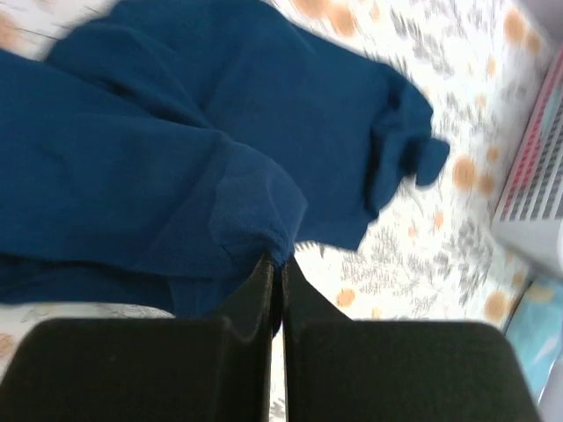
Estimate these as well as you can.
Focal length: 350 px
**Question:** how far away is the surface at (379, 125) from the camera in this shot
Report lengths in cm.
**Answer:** 34.0 centimeters.

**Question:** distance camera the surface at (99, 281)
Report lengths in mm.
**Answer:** 238 millimeters.

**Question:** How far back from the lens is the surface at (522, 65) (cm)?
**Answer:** 43.9 centimeters.

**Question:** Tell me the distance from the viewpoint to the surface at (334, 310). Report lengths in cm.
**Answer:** 8.4 centimeters.

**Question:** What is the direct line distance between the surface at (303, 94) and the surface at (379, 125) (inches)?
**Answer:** 3.3 inches.

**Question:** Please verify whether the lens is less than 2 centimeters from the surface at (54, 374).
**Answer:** No.

